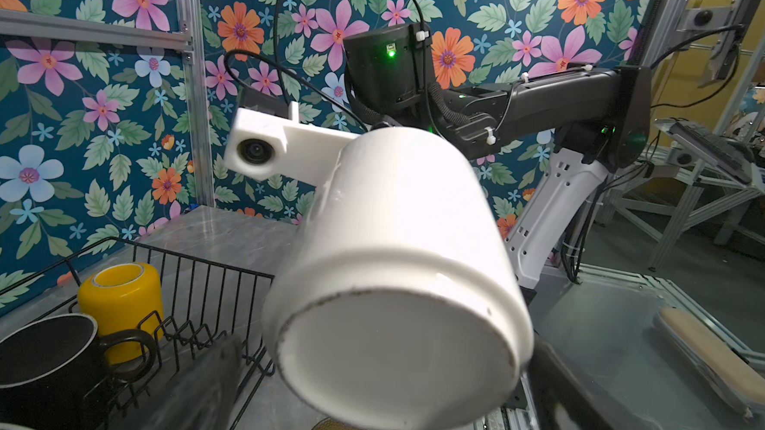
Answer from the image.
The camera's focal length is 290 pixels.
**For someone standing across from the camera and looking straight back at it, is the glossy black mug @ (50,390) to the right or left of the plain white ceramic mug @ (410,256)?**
right

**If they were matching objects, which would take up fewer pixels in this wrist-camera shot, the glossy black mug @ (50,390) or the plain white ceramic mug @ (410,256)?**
the glossy black mug

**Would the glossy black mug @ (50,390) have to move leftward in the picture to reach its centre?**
no

